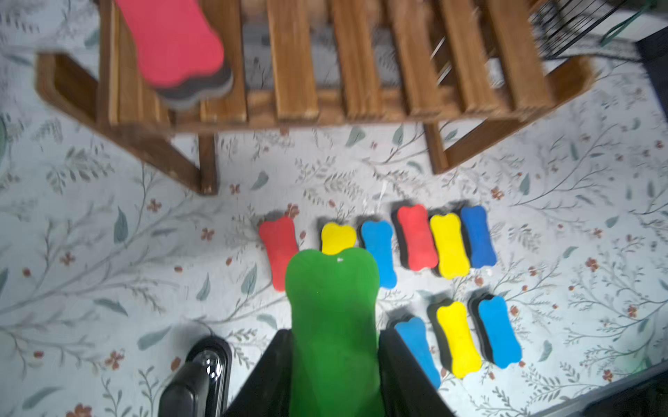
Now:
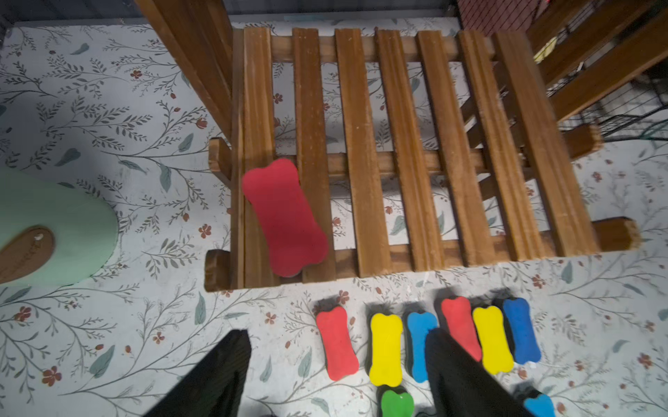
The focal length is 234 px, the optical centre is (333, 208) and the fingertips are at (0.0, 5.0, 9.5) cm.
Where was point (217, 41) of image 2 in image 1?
out of view
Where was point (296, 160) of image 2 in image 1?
out of view
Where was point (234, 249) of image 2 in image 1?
[105, 75]
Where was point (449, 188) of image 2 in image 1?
[392, 33]
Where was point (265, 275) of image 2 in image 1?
[148, 106]
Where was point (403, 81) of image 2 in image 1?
out of view
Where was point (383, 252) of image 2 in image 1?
[308, 89]
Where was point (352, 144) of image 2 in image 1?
out of view
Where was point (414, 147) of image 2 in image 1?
out of view
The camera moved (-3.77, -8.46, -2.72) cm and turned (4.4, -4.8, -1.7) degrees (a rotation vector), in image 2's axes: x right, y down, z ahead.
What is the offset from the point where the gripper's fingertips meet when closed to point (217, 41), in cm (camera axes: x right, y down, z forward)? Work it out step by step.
In image 1: out of view, so can't triangulate
Depth ≈ 16.6 cm
Right of the camera ≈ -8.2 cm
Down from the camera ≈ -11.1 cm
Offset = (right, down, depth) - fingertips = (-8.2, -11.1, 16.6) - (0.0, 5.0, 9.5) = (-8.2, -16.1, 7.1) cm
If I closed now, would that point be between the fingertips? no
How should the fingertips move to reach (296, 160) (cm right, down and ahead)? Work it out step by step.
In image 1: out of view, so can't triangulate
Depth ≈ 18.1 cm
Right of the camera ≈ -2.9 cm
Down from the camera ≈ -3.5 cm
Offset = (right, down, depth) - fingertips = (-2.9, -3.5, 18.1) - (0.0, 5.0, 9.5) = (-2.9, -8.5, 8.6) cm
If I closed now, would that point be between the fingertips? no
